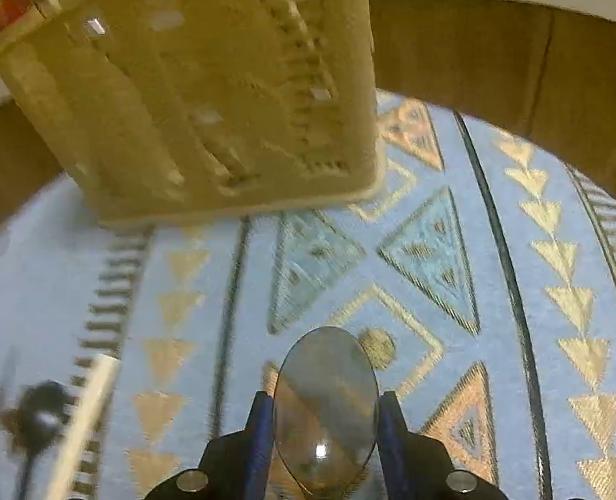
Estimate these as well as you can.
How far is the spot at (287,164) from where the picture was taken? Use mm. That's 197 mm.
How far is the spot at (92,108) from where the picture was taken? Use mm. That's 169 mm.
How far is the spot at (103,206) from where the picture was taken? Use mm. That's 233 mm.
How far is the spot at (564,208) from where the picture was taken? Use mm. That's 189 mm.
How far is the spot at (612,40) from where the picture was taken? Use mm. That's 305 mm.
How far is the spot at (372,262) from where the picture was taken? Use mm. That's 188 mm.
